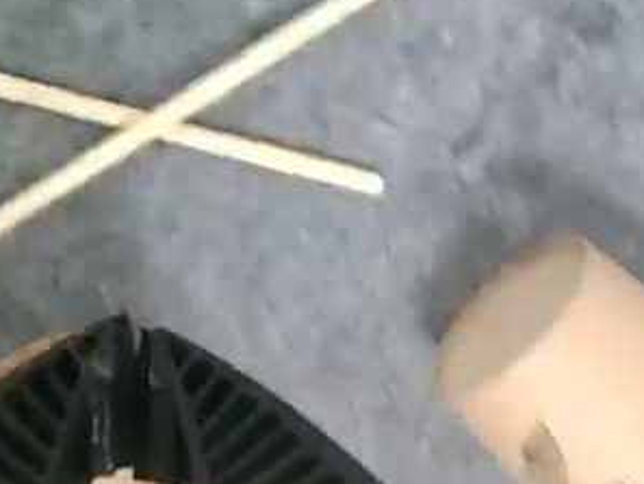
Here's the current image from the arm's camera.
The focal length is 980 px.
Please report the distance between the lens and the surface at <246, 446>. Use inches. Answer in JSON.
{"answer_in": 4.3}
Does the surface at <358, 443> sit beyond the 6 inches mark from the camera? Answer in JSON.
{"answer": true}
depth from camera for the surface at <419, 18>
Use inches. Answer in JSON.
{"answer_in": 10.6}
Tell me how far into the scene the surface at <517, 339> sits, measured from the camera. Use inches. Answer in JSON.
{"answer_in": 9.6}
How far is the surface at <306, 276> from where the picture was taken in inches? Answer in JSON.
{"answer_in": 10.6}
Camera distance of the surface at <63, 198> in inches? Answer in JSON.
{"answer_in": 9.9}
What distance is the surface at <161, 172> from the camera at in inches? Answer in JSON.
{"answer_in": 10.1}
